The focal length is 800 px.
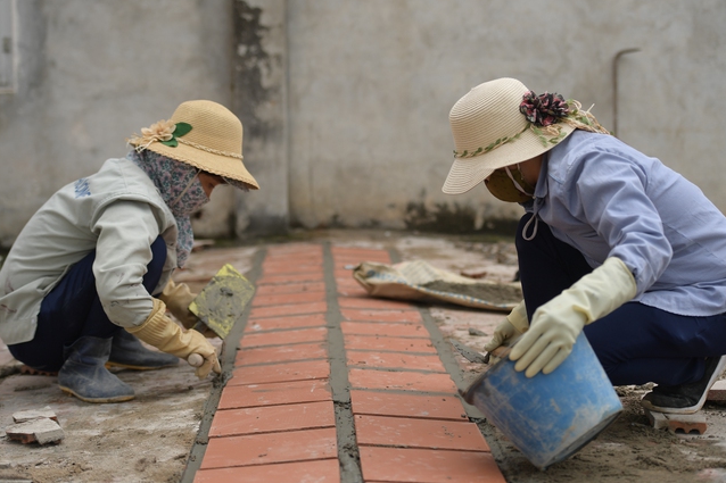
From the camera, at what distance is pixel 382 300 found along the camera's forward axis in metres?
3.98

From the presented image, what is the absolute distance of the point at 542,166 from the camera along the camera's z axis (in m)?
2.26

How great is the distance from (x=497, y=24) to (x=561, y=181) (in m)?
4.03

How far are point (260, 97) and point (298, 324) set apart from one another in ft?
8.75

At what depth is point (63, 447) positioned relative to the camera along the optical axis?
2.25m

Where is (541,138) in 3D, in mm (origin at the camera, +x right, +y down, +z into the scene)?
(493, -287, 2225)

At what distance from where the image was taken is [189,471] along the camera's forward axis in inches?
79.7

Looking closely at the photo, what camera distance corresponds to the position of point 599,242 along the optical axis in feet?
7.40

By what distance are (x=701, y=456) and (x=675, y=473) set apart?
0.16m

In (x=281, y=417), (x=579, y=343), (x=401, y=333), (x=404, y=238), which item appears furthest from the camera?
(x=404, y=238)

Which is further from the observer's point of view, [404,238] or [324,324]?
[404,238]

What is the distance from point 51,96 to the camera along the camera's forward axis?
5667mm

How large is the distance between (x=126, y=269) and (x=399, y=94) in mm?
3833

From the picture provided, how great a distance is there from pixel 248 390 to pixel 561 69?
4.14 metres

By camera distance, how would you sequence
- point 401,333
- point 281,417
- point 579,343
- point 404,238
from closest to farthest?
point 579,343 → point 281,417 → point 401,333 → point 404,238

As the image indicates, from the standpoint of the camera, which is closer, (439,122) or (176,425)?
(176,425)

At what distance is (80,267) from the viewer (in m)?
2.69

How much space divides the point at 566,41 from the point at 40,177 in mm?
3924

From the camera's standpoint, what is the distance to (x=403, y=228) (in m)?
6.13

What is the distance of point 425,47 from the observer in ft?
19.5

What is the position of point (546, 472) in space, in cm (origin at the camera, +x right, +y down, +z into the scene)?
(46, 58, 200)

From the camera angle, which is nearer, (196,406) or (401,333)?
(196,406)

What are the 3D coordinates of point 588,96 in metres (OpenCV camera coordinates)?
(1.67, -1.08, 5.95)
